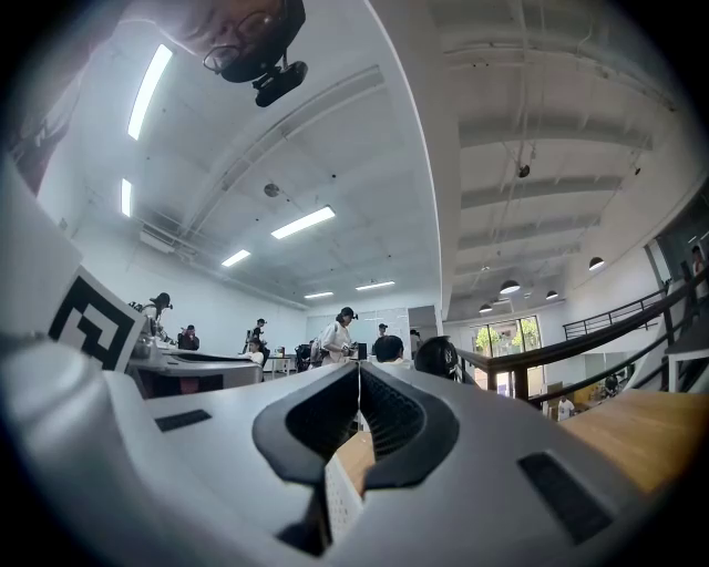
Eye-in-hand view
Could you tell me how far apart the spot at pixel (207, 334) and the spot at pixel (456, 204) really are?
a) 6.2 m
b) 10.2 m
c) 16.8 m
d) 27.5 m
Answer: a) 6.2 m
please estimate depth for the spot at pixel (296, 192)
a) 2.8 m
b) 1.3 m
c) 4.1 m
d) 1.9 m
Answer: a) 2.8 m
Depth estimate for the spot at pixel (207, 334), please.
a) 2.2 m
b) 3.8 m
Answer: b) 3.8 m
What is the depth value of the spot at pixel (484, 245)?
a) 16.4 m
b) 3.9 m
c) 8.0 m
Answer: b) 3.9 m
